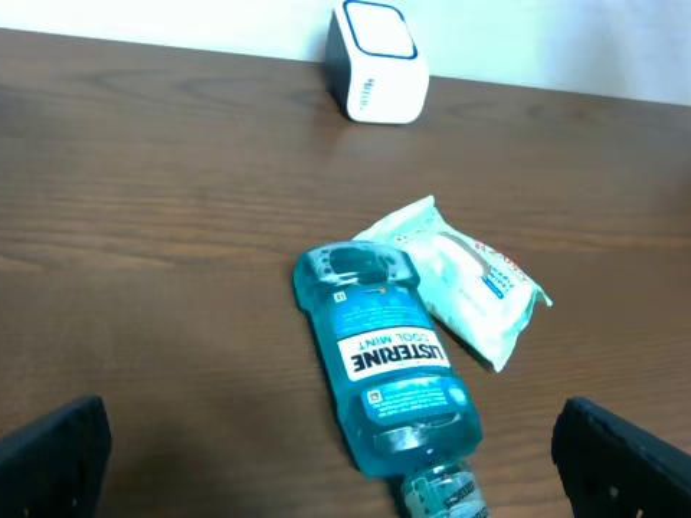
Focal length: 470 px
camera to the spot at (208,436) distance pls
Answer in centimeters. -> approximately 22.1 centimeters
What's the depth to the spot at (570,81) in centimeters? -> approximately 72.0 centimeters
Quick one: depth of the spot at (7,161) in centimeters? -> approximately 32.5 centimeters
So how far is the spot at (7,161) from the spot at (570,81) in centimeters? -> approximately 73.4 centimeters
From the camera, how far is the spot at (402,474) in centimeters? -> approximately 21.4 centimeters
